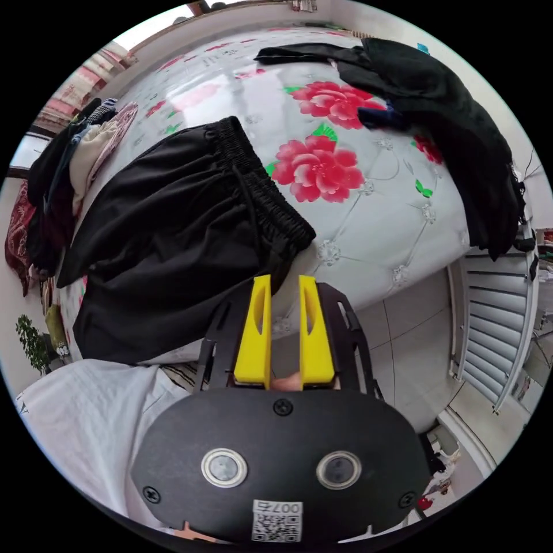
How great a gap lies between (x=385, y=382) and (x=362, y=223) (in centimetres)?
152.0

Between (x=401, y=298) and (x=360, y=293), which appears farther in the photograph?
(x=401, y=298)

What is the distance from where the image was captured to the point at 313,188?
232mm

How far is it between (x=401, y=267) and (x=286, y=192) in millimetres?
228

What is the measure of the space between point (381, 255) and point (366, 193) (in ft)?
0.345

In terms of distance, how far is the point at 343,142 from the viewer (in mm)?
220

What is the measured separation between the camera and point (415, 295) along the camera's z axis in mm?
1059

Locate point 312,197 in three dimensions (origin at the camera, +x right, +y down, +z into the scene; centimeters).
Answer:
(5.5, -13.2, 23.2)

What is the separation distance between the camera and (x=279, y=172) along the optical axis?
236mm

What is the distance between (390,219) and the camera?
0.217m

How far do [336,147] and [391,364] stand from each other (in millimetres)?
1565

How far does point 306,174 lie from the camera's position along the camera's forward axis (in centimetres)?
23.2

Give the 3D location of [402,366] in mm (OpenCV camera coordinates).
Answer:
(1112, 754, 1055)

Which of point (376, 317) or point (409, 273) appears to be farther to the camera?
point (376, 317)

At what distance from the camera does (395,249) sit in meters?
0.220

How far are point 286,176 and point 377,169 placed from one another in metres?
0.168

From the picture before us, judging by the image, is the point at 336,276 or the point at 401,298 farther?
the point at 401,298

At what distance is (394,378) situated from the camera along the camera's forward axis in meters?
1.054

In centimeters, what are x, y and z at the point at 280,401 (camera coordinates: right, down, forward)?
(0.1, 4.1, 4.6)

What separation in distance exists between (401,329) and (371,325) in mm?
292

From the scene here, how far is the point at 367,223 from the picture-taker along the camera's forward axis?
0.223m
